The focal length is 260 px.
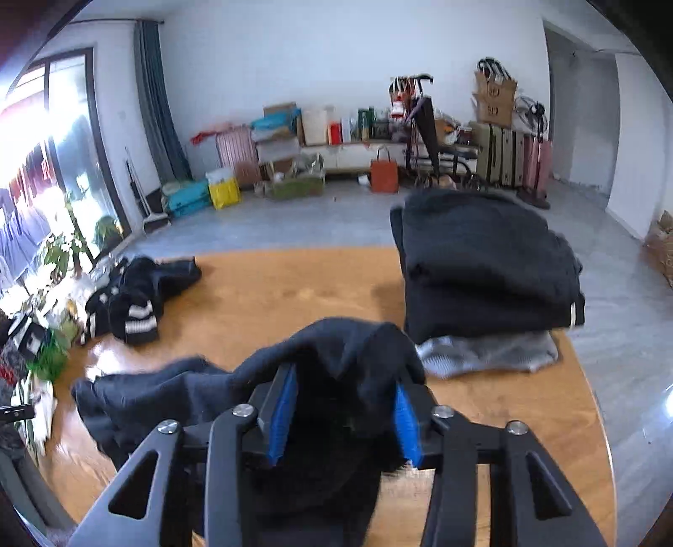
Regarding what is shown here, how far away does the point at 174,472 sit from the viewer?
0.05 metres

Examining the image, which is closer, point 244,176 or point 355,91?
point 355,91

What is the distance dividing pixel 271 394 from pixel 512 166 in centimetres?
270.9

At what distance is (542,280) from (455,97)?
8.543 feet

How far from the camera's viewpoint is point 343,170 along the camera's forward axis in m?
2.09

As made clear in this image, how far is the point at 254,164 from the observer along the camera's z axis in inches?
84.38

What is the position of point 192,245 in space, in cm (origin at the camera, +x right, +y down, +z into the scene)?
(-102.7, -33.2, 161.5)

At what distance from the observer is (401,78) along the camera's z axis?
1384mm

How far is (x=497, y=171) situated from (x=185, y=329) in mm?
2598

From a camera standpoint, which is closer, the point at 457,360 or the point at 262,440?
the point at 262,440

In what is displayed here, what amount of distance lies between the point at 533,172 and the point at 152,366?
282.8 centimetres

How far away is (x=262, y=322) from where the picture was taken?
0.40 m

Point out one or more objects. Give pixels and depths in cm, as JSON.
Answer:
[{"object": "orange bag", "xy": [384, 175], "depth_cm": 182.3}, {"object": "grey garment", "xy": [488, 354], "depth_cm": 28.9}]

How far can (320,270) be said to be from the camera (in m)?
0.50

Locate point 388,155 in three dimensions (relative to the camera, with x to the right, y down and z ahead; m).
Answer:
(0.410, -1.085, 1.820)

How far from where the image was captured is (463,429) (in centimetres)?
6.4

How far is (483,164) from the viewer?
1859 millimetres

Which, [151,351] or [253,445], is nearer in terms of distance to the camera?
[253,445]
